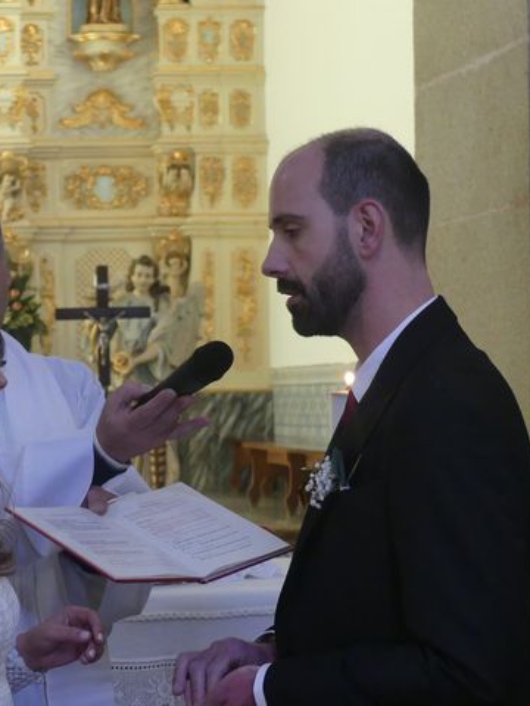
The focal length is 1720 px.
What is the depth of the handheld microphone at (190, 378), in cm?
299.2
